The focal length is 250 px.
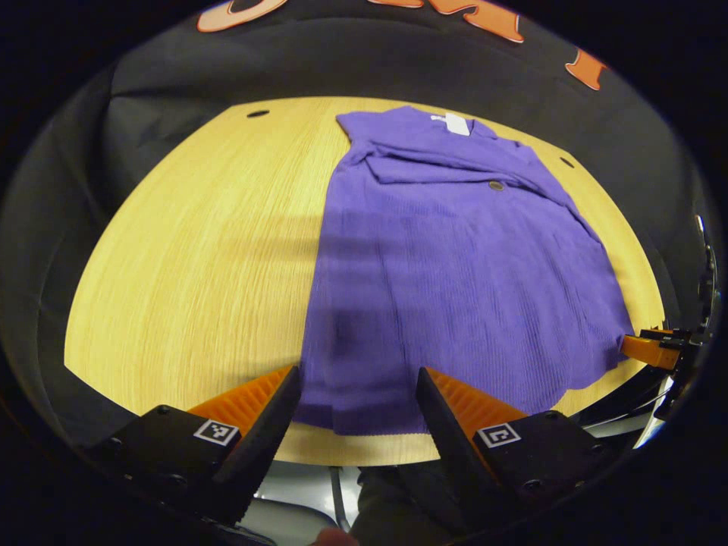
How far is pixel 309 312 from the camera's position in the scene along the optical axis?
18.2cm

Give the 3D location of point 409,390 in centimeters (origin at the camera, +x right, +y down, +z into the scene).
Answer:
(3.3, 9.4, 15.2)

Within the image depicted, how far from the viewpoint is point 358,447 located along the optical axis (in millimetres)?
128

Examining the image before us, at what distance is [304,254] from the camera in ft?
0.700

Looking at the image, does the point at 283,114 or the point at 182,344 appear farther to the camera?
the point at 283,114

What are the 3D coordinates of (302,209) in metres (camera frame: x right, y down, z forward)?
(-0.066, -0.077, 0.245)

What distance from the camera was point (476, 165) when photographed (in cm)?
30.1

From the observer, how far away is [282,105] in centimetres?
47.1

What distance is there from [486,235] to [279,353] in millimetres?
238

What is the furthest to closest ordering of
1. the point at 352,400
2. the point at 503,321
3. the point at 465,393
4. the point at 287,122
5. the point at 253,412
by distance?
the point at 287,122
the point at 503,321
the point at 352,400
the point at 465,393
the point at 253,412

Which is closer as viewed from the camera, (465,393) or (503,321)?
(465,393)

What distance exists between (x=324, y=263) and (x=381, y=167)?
0.174 m

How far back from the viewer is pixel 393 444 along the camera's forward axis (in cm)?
13.0

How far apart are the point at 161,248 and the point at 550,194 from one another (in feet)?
1.847

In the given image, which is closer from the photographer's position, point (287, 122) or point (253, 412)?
point (253, 412)

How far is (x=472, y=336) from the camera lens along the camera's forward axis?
0.175 meters

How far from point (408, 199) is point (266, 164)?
211 mm

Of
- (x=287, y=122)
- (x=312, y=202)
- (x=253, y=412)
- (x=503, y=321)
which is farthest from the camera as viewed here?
(x=287, y=122)

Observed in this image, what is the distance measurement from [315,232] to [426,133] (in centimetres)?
33.4

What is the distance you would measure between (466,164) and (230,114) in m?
0.614

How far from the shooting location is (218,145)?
0.342 m

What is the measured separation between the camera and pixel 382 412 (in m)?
0.142

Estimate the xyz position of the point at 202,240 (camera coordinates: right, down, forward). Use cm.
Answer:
(-17.2, -4.0, 21.7)
